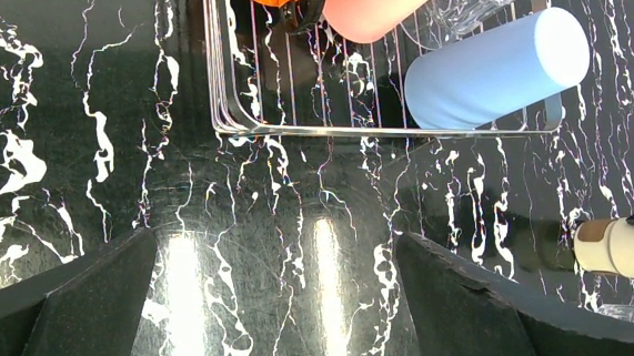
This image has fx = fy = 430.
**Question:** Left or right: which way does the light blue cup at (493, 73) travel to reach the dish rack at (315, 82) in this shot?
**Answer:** left

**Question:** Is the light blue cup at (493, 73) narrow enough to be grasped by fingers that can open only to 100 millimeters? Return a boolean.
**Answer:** true

